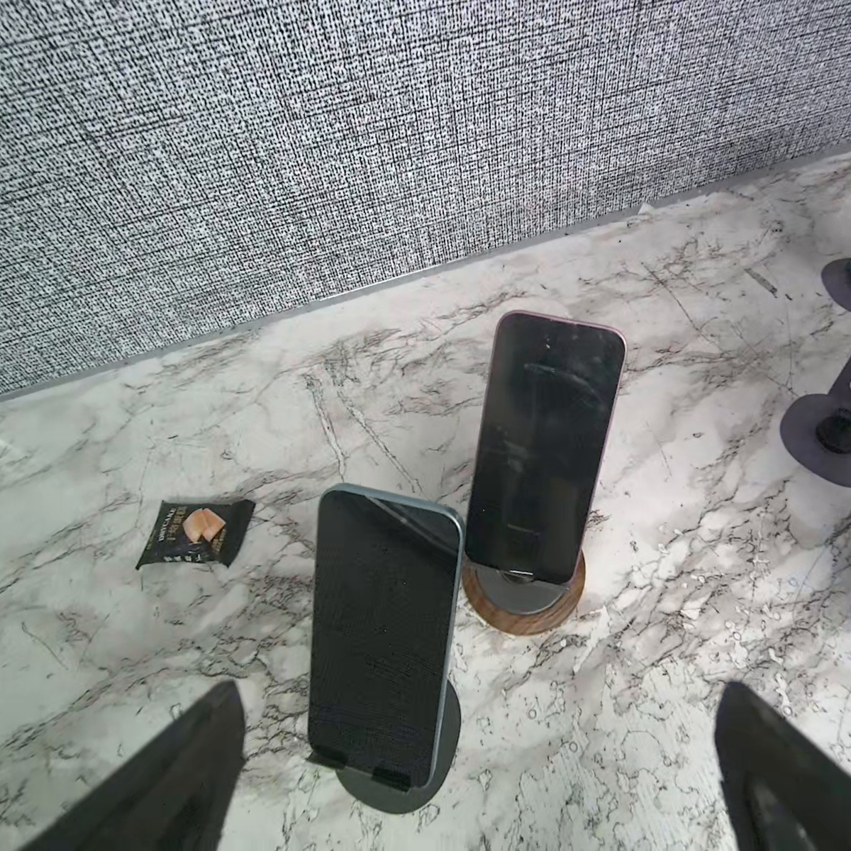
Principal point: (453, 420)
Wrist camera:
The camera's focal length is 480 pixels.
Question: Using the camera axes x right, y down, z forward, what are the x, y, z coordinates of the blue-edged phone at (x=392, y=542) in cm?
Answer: [-3.6, 4.7, 21.8]

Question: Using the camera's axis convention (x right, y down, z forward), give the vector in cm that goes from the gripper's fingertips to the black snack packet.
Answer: [-21.2, 2.1, 27.4]

